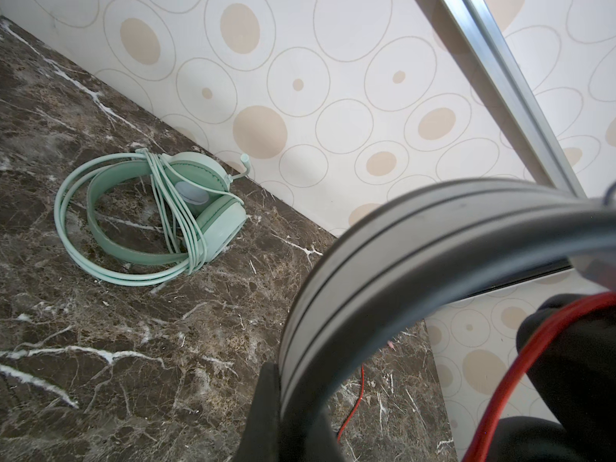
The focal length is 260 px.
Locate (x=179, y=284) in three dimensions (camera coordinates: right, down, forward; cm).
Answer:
(-18.7, 7.2, 35.8)

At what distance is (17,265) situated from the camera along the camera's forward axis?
0.247m

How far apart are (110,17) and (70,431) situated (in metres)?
0.491

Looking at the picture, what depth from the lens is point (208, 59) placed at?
39.6 centimetres

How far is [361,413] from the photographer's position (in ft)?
1.639

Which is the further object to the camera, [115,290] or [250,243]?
[250,243]

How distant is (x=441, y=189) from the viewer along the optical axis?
0.226 feet

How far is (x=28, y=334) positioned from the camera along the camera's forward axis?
23.3cm

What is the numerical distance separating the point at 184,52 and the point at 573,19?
1.744 ft

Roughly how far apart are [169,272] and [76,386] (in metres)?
0.135

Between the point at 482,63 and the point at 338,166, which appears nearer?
the point at 482,63

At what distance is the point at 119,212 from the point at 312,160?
35.5 centimetres

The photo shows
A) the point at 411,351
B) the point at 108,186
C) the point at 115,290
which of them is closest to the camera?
the point at 115,290

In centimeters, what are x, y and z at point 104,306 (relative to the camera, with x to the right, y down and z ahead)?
(-24.2, 8.4, 28.6)

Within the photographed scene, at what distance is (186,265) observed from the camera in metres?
0.329

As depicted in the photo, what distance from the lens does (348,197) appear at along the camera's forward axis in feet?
2.011

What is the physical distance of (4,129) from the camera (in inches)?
11.20

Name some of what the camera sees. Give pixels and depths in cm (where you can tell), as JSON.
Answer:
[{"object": "mint-green headphones", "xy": [158, 216], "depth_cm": 37.7}, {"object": "silver headband", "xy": [379, 256]}]
